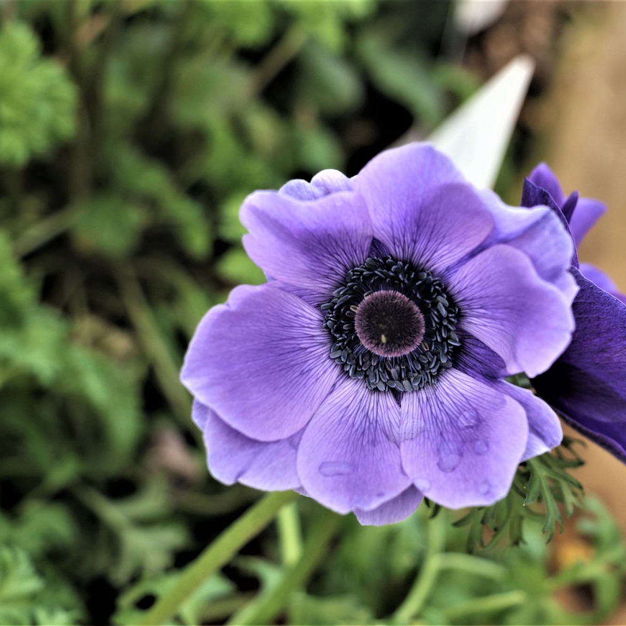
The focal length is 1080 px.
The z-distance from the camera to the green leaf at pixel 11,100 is 266 millimetres.
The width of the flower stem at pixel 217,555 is 4 millimetres.
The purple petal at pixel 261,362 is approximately 25 millimetres in width.
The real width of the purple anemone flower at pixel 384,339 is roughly 68 millimetres.
